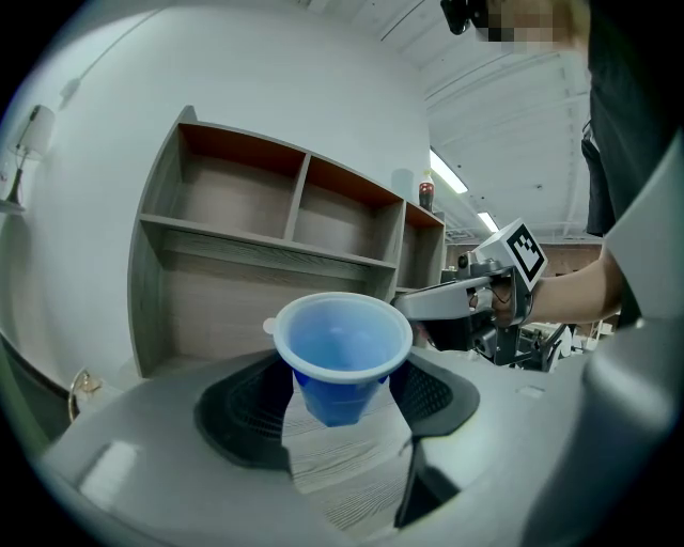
Camera distance of the point at (329, 402), in m?
0.069
How far back from the lens is the point at (385, 135), in m?
0.571
Quick one: depth of the point at (388, 401), in m?
0.343
Give me the depth of the point at (342, 145). [m]
0.483
which one closer to camera, the point at (363, 208) or the point at (461, 217)?
point at (363, 208)
What is the depth value of the point at (371, 359), in m?
0.095
Roughly how far is the point at (385, 135) from the point at (363, 208) in the actual scene, in m?
0.397
